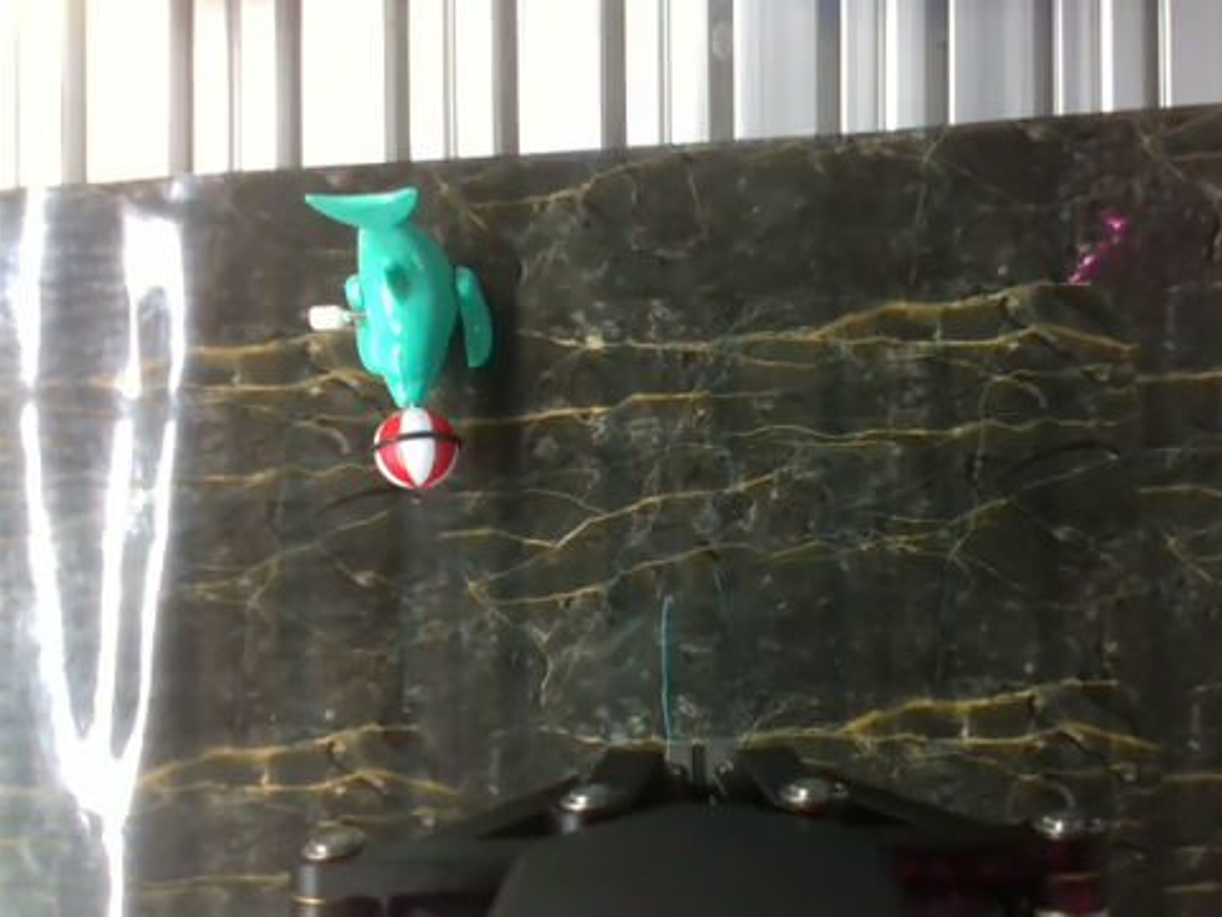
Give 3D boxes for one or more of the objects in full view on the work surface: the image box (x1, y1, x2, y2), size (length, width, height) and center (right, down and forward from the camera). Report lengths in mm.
teal dolphin toy: [306, 188, 494, 410]; [73, 53, 45]; [-76, -56, 415] mm

